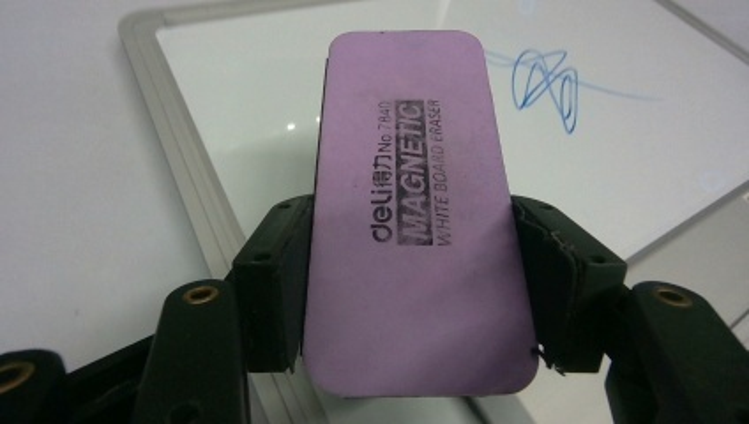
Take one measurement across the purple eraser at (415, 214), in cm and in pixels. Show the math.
Actual size ≈ 4.6 cm
Endpoints: (315, 214), (511, 214)
Size in the image = 511 - 315 = 196 px
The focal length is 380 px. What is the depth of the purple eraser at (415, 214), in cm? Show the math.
Depth = focal length · actual size / size in the image = 380 · 4.6 / 196 = 8.9 cm
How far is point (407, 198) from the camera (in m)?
0.09
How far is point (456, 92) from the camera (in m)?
0.10
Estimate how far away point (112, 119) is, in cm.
18.3
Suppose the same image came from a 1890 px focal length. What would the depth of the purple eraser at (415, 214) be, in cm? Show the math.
Depth = focal length · actual size / size in the image = 1890 · 4.6 / 196 = 44.4 cm
